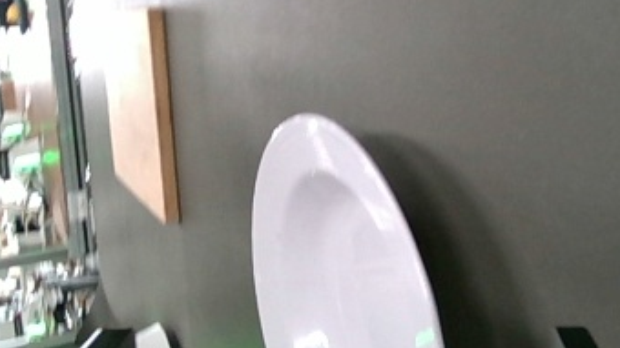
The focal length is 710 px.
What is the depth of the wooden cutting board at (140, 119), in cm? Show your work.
True size ~ 23.0 cm
Edges: (131, 12), (148, 208)
Size in the image = sqrt((148 - 131)**2 + (208 - 12)**2) = 197 px
Distance = focal length * true size / size in the image = 710 * 23.0 / 197 = 82.9 cm
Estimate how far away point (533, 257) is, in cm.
27.1
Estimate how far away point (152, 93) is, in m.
0.761
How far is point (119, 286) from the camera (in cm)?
119.6
